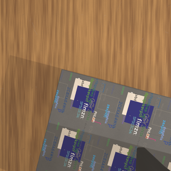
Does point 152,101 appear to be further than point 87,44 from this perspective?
No

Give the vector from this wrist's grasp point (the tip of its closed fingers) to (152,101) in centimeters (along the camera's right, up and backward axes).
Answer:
(7.9, 3.3, -6.0)

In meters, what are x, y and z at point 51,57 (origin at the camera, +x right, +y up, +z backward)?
(-0.045, 0.038, -0.208)

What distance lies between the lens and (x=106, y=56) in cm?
19.9

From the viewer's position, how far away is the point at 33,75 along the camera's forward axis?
211 millimetres

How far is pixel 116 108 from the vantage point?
0.523 feet

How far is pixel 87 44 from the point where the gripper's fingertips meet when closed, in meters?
0.148

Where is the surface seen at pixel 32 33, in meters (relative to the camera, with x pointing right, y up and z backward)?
(-0.073, 0.072, -0.210)

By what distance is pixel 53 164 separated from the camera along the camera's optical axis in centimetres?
16.8

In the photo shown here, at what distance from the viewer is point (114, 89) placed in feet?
0.522

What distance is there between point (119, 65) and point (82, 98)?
0.225ft

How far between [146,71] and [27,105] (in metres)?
0.163

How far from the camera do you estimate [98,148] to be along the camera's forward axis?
16.2 cm

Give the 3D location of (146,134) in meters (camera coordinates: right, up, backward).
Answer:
(0.060, -0.048, -0.156)

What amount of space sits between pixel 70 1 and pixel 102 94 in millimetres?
131

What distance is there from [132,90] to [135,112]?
22 millimetres

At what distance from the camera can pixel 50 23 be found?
8.14 inches

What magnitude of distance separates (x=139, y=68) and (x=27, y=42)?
0.152m

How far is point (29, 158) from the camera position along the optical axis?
0.704ft

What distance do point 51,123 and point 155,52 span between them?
0.149 m

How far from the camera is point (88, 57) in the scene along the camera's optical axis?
0.662 feet
